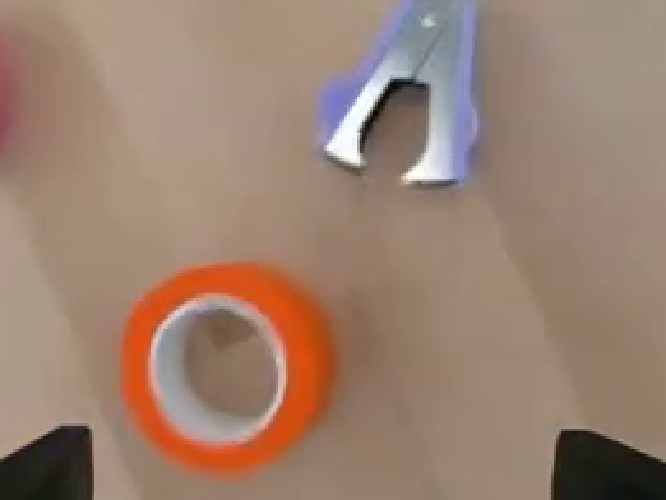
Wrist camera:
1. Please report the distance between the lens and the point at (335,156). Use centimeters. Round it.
It's 23 centimeters away.
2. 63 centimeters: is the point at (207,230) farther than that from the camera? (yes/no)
no
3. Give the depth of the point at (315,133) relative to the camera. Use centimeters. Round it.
Somewhere near 25 centimeters.
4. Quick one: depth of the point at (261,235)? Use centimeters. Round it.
26 centimeters or so.
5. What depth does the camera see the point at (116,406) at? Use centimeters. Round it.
Estimated at 27 centimeters.
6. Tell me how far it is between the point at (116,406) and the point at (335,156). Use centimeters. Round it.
Roughly 11 centimeters.
